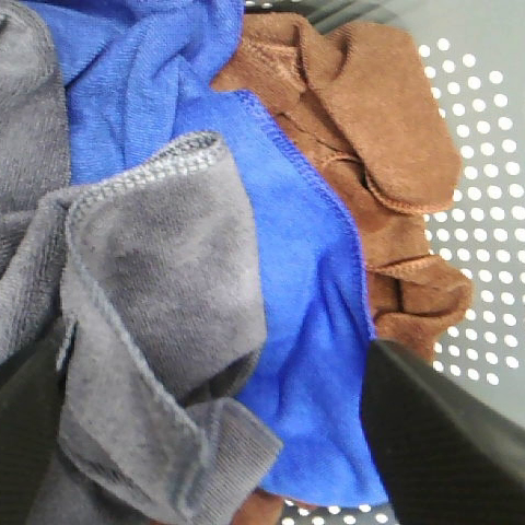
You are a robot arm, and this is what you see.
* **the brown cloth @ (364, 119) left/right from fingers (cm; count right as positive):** +7
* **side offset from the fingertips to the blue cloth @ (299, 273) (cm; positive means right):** +5
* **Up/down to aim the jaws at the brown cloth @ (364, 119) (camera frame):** up
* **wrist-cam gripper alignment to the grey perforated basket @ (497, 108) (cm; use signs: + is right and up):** (+13, +4)
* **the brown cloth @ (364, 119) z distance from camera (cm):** 25
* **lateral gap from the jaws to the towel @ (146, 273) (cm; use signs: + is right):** -2
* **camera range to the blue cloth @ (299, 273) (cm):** 26
